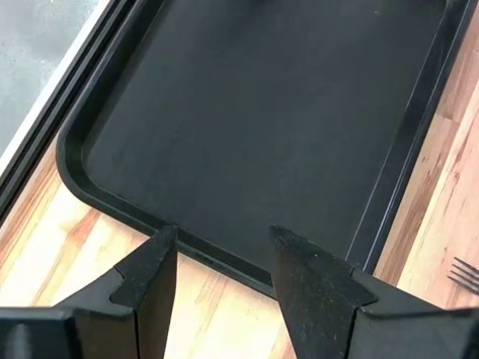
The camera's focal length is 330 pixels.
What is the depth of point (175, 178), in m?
0.366
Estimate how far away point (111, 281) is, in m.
0.067
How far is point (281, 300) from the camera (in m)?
0.095
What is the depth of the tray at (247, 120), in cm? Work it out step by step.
Real span ≈ 35.9 cm
Edge pixels: (108, 47), (413, 163)
Apparent span = √((413 − 108)² + (163 − 47)²) = 326 px
Distance = focal length × real span / apparent span = 330 × 35.9 / 326 = 36.3 cm
